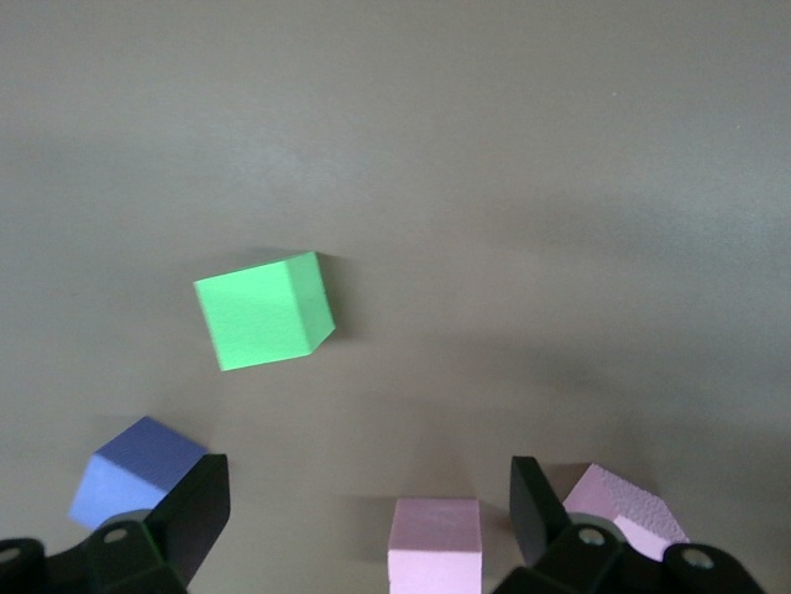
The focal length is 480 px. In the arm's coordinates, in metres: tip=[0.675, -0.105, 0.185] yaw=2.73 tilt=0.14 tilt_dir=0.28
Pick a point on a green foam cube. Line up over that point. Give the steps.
Green foam cube: at (265, 311)
Where the gripper would land: (412, 341)
Error right in the picture: about -0.085 m
Error up in the picture: about 0.034 m
Picture right, in the arm's axes = (cos(yaw), sin(yaw)) = (cos(2.73), sin(2.73)) = (-0.916, 0.400)
Picture up, in the arm's axes = (-sin(yaw), cos(yaw)) = (-0.400, -0.916)
Move = error right * picture right + error up * picture up = -0.085 * (-0.916, 0.400) + 0.034 * (-0.400, -0.916) = (0.064, -0.065) m
New position = tip + move = (0.675, -0.105) + (0.064, -0.065) = (0.739, -0.170) m
Distance to move = sqrt(0.064^2 + (-0.065)^2) = 0.091 m
Already lined up (within 0.02 m)? 0.091 >= 0.02, so no
